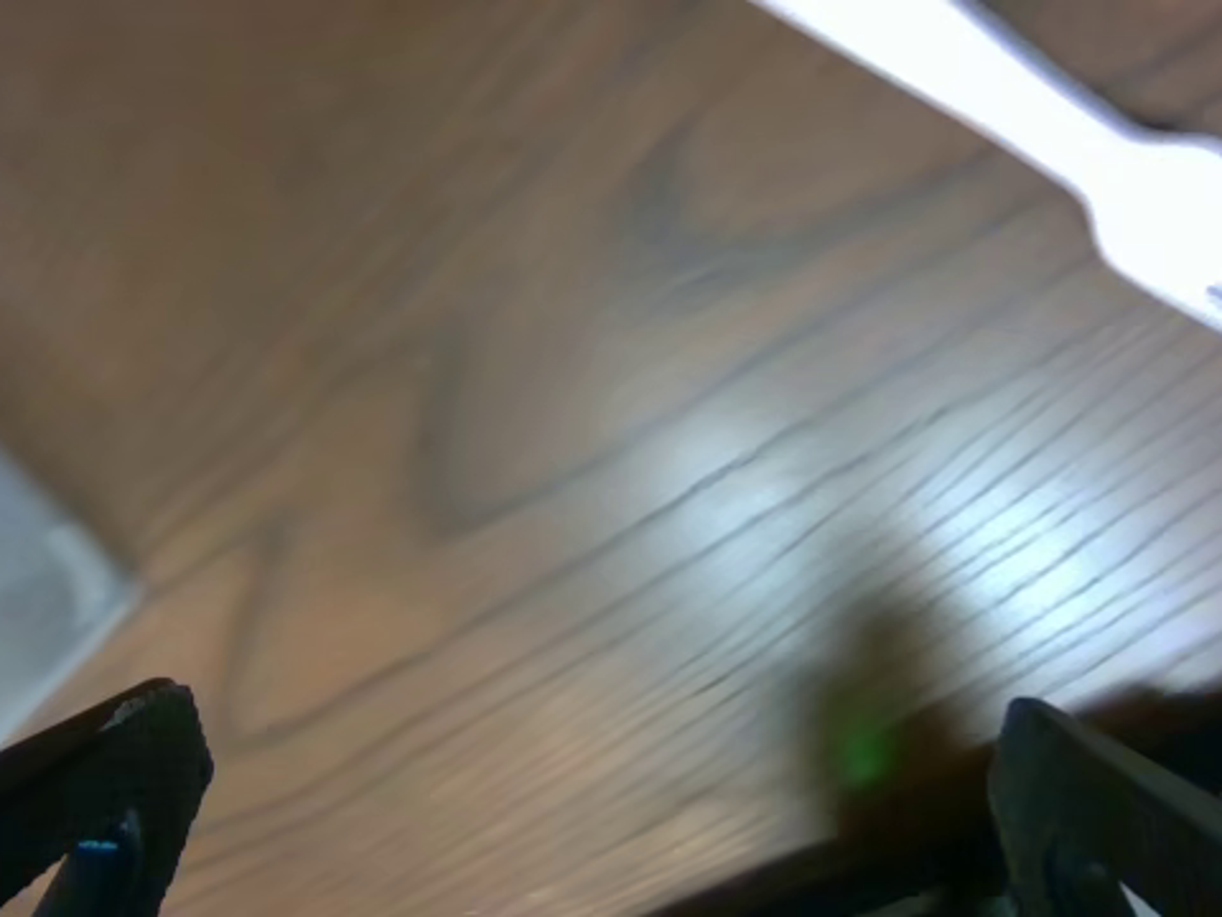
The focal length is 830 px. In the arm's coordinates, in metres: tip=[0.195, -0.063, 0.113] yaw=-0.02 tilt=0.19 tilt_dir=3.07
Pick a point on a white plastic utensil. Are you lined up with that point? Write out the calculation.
White plastic utensil: pixel (1213, 238)
Where the gripper would land: (681, 392)
Offset right in the picture ≈ 0.106 m
Offset up in the picture ≈ 0.043 m
Picture right, in the arm's axes = (cos(yaw), sin(yaw)) = (cos(-0.02), sin(-0.02)) = (1.000, -0.020)
Picture up, in the arm's axes = (-sin(yaw), cos(yaw)) = (0.020, 1.000)
Move = offset right * picture right + offset up * picture up = 0.106 * (1.000, -0.020) + 0.043 * (0.020, 1.000) = (0.107, 0.041) m
New position = tip + move = (0.195, -0.063) + (0.107, 0.041) = (0.302, -0.022) m
Length of the move = sqrt(0.107^2 + 0.041^2) = 0.115 m
Lined up (within 0.02 m)? 0.115 >= 0.02, so no
